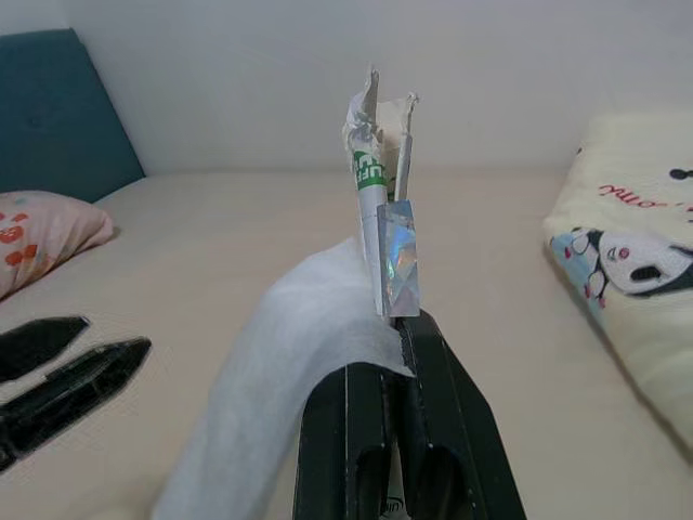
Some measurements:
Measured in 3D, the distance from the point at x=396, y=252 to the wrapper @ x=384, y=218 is 1.0 cm.
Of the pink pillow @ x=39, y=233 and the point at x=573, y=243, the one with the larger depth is the pink pillow @ x=39, y=233.
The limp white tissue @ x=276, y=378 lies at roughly 9.9 cm from the camera.
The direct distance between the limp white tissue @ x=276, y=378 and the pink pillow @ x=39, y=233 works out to 99.8 cm.
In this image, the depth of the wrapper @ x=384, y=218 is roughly 10.4 cm.
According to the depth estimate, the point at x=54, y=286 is 85.6 cm from the camera.
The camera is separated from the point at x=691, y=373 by 33.2 cm.
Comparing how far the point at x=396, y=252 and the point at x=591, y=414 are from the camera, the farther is the point at x=591, y=414.
